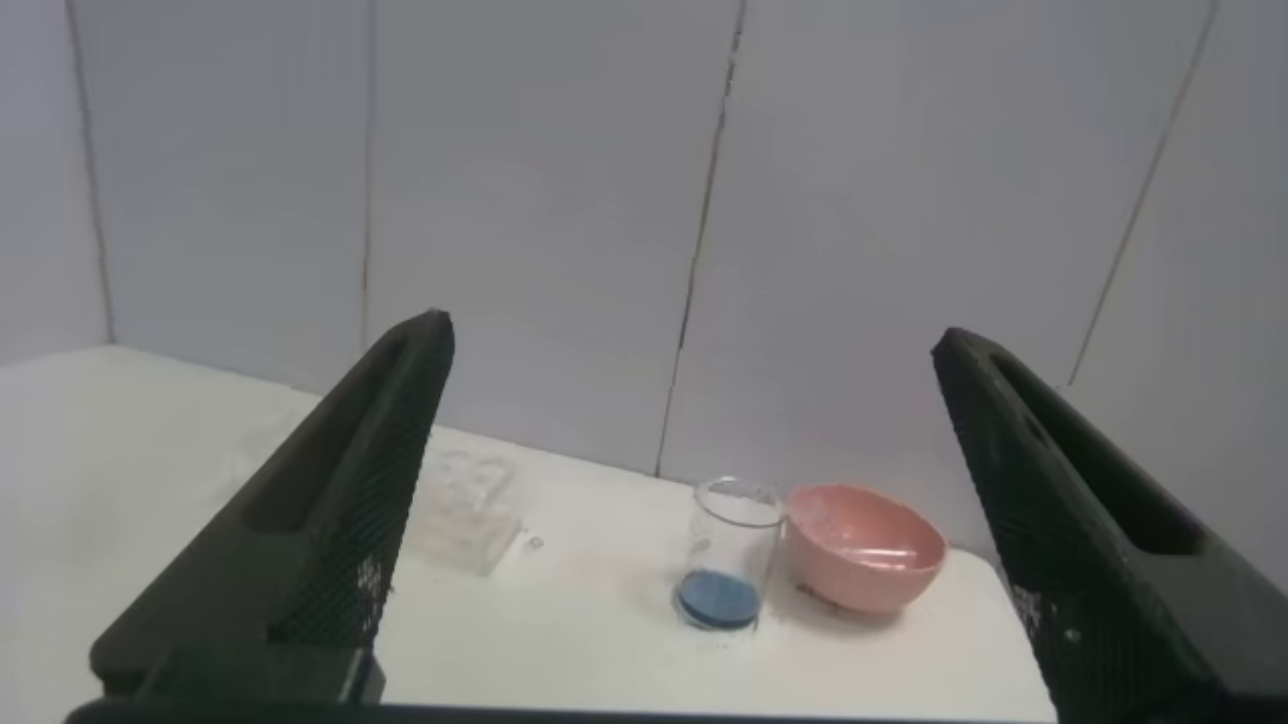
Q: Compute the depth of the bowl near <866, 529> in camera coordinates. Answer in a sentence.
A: Measured from the camera, the bowl near <866, 529> is 66.2 cm away.
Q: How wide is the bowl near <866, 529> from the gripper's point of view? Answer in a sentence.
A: The estimated width of the bowl near <866, 529> is 12.8 cm.
